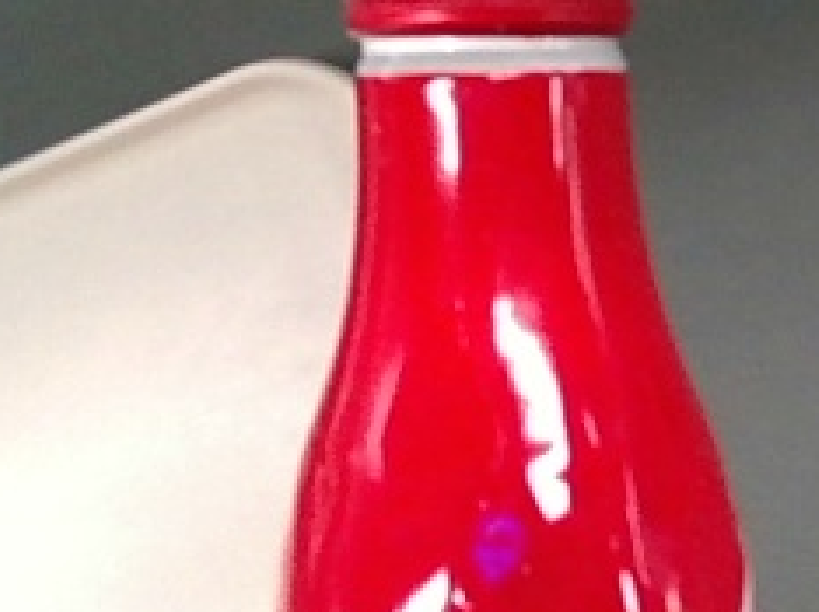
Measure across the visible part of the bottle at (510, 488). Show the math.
True size ≈ 4.3 cm
Edge pixels: (300, 490), (727, 486)
Apparent size = √((727 − 300)² + (490 − 486)²) = 427 px
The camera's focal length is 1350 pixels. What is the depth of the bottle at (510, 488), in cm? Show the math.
Depth = focal length × true size / apparent size = 1350 × 4.3 / 427 = 13.6 cm
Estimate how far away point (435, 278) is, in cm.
12.9
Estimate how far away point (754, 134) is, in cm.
34.2
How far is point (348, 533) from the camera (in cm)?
13.0
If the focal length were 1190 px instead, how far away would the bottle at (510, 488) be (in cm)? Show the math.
Depth = focal length × true size / apparent size = 1190 × 4.3 / 427 = 12.0 cm
